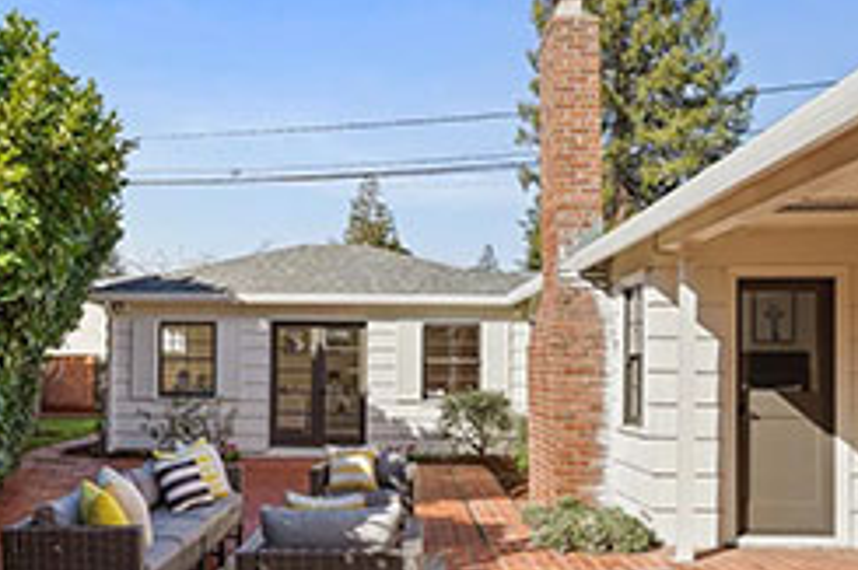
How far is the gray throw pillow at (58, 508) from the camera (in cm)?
480.5
